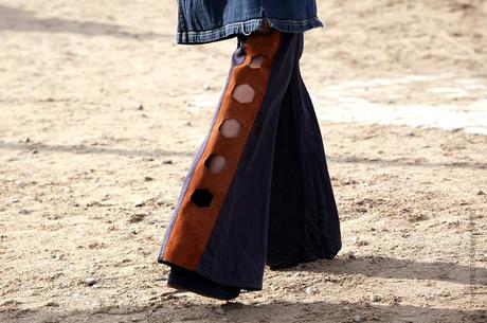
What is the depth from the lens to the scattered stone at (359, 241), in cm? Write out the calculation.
Edge pixels: (354, 237), (368, 244)
True span across the view ≈ 6.8 cm
Apparent span = √((368 − 354)² + (244 − 237)²) = 16 px
Focal length ≈ 2070 px
Distance = focal length × true span / apparent span = 2070 × 6.8 / 16 = 879.8 cm
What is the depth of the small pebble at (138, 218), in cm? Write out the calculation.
Edge pixels: (129, 217), (145, 216)
True span across the view ≈ 7.8 cm
Apparent span = √((145 − 129)² + (217 − 216)²) = 16 px
Distance = focal length × true span / apparent span = 2070 × 7.8 / 16 = 1009.1 cm
